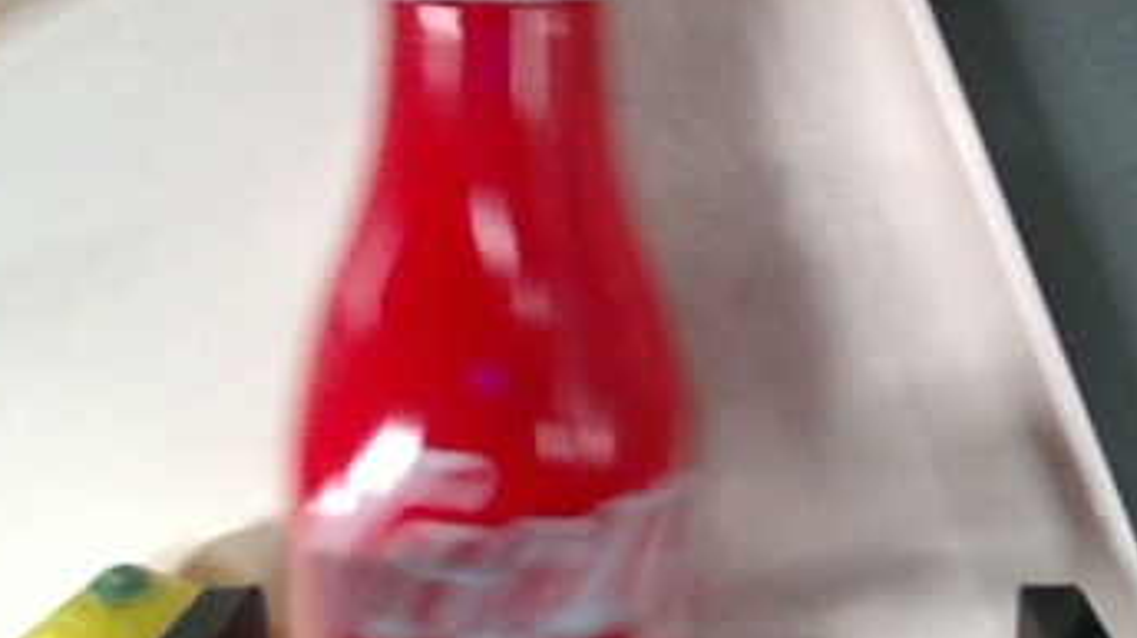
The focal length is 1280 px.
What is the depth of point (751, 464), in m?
0.186
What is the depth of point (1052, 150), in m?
0.169
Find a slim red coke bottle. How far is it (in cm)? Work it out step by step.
Position in the image: (484, 583)
Opposite edges: (312, 388), (679, 388)
Size in pixels = 679 - 312 = 367 px
True size ≈ 4.5 cm
Depth = focal length × true size / size in pixels = 1280 × 4.5 / 367 = 15.7 cm
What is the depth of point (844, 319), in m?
0.178
